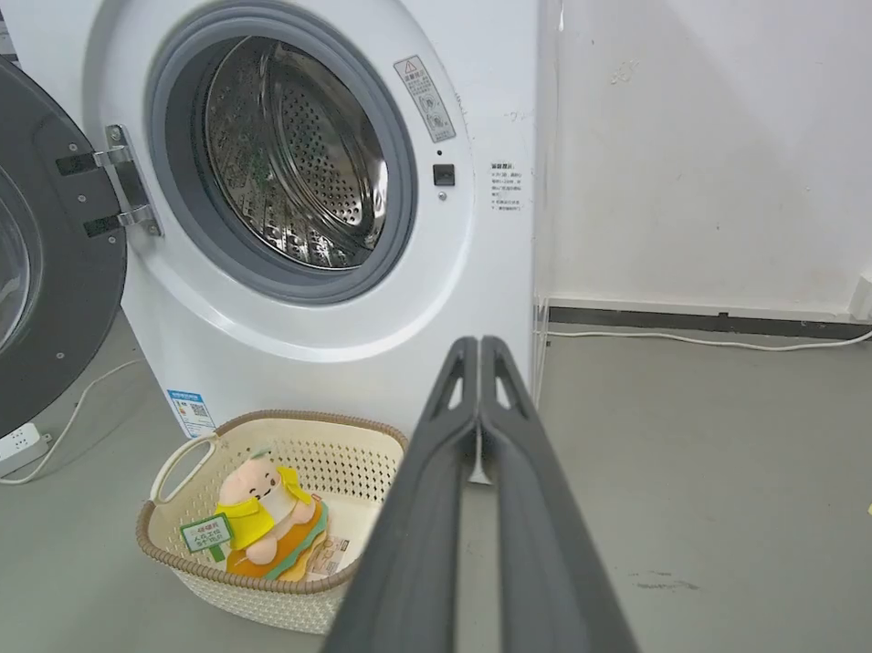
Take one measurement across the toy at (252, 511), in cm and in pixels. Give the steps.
Real size ≈ 13.8 cm
Edges: (224, 480), (298, 561)
Apparent size = √((298 - 224)² + (561 - 480)²) = 110 px
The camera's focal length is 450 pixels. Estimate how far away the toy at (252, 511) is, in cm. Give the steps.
Depth = focal length · real size / apparent size = 450 · 13.8 / 110 = 56.5 cm
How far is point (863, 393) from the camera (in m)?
0.820
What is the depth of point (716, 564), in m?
0.574
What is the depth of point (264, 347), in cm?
62.7
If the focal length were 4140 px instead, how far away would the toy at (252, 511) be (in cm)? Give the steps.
Depth = focal length · real size / apparent size = 4140 · 13.8 / 110 = 519.4 cm
